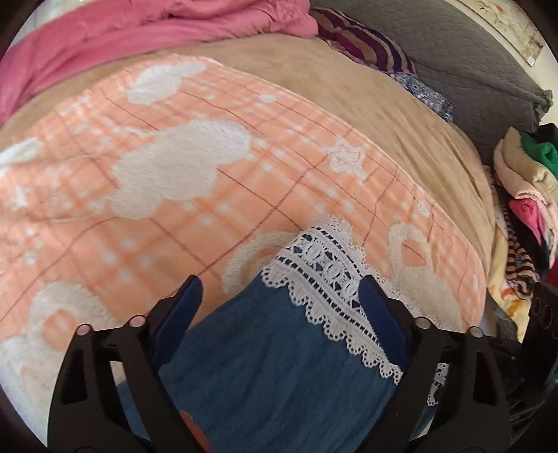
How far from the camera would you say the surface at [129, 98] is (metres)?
Maybe 0.195 metres.
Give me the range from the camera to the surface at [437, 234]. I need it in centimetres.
About 21.7 centimetres.
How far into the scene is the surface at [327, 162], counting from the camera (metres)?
0.218 metres.
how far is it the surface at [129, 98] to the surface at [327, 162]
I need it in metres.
Around 0.266 metres.
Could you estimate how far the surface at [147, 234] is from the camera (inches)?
I'd estimate 5.4 inches.
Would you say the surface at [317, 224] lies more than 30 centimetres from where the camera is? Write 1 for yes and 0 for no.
0
